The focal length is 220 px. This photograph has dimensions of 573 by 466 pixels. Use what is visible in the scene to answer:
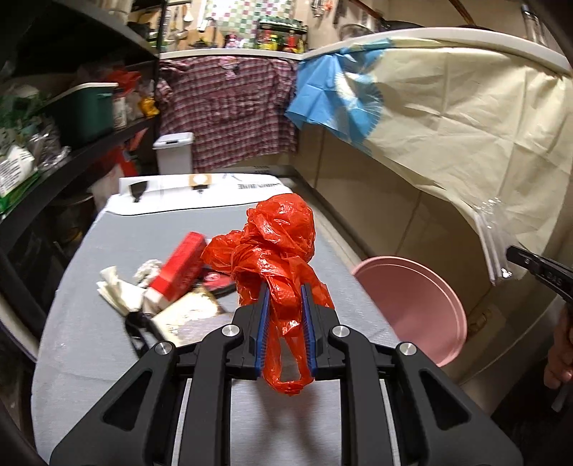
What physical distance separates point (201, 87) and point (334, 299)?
1202 millimetres

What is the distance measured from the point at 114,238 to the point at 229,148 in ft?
3.310

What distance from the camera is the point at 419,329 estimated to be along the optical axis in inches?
15.72

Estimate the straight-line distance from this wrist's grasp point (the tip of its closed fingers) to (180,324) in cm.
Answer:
13.4

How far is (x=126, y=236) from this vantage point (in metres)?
0.323

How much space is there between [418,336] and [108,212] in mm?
748

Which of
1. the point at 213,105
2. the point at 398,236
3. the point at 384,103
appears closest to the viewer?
the point at 384,103

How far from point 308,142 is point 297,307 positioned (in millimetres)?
1124

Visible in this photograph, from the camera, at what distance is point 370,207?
71.7 centimetres

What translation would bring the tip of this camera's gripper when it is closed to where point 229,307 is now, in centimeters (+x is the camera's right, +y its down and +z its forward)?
(-6.9, 5.4, 11.9)

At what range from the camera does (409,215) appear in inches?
21.52

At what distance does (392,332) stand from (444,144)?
1.313 feet

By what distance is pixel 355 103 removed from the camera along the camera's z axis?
60.8cm

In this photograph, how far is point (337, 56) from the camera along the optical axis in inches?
26.45

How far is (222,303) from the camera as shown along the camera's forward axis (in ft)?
0.825

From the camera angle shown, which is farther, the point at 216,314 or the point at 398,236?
the point at 398,236

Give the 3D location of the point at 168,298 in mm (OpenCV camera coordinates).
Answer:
(-133, 73, 215)

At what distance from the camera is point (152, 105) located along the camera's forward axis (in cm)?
85.1

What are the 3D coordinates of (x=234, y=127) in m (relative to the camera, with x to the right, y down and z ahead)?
(-0.297, -0.601, 1.124)

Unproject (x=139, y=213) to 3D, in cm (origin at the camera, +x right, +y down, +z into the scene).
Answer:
(-31.3, -4.3, 39.0)

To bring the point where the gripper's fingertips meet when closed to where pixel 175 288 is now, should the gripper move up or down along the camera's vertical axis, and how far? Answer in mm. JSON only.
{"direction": "down", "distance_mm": 28}

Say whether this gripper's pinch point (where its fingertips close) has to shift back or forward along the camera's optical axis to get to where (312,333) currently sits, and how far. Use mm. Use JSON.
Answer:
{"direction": "back", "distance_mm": 51}

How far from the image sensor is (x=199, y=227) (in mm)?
378

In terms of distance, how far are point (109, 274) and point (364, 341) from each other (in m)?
0.288

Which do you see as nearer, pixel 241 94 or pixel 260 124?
pixel 241 94

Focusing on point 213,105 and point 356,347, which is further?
point 213,105

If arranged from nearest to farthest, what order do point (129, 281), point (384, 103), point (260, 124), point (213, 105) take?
point (129, 281), point (384, 103), point (213, 105), point (260, 124)
